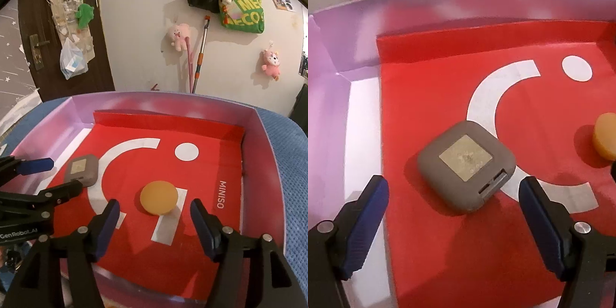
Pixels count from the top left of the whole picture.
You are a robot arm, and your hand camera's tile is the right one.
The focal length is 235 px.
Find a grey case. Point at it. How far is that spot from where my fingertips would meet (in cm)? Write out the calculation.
Where the fingertips would meet: pixel (451, 180), depth ≈ 13.1 cm
Grey case: pixel (465, 166), depth ≈ 13.0 cm
Ahead = object depth - fingertip depth = 13.0 - 13.1 = -0.1 cm
Right of the fingertips ≈ 0.8 cm
Down from the fingertips ≈ -0.9 cm
Total distance = √(ahead² + right² + down²) = √((-0.1)² + 0.8² + (-0.9)²) = 1.2 cm
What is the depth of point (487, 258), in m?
0.12
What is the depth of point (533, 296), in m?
0.10
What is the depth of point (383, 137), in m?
0.16
